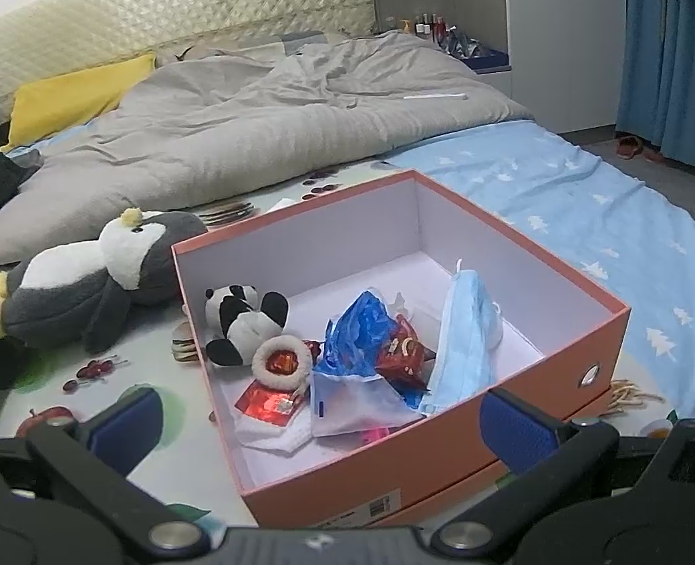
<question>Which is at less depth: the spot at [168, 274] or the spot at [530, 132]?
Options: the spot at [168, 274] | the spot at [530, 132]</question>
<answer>the spot at [168, 274]</answer>
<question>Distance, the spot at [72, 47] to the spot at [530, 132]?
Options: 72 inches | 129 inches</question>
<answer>72 inches</answer>
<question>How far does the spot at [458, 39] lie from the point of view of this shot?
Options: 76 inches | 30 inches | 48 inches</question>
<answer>76 inches</answer>
